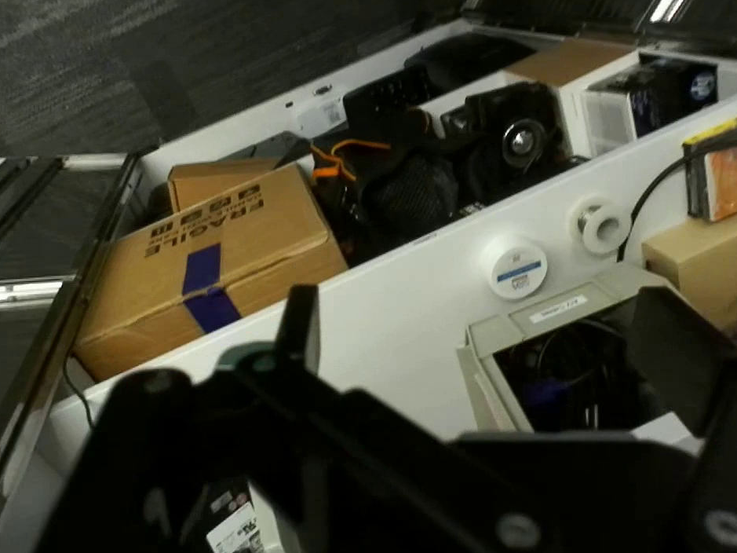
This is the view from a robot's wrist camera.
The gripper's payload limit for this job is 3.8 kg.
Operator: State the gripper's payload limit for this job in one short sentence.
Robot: The payload limit is 3.8 kg.
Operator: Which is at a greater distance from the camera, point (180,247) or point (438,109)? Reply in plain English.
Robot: It would be point (438,109).
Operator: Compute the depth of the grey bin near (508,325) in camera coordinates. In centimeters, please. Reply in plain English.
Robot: 60.9 cm from the camera.
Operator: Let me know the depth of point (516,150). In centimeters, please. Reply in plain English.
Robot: 83.1 cm or so.
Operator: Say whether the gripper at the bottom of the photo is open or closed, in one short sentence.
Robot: The gripper looks open.
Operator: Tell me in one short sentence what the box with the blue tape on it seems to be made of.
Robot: It seems to be made of cardboard.
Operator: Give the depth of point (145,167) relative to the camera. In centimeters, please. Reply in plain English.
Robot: Roughly 128.7 cm from the viewpoint.
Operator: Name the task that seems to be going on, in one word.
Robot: Picking
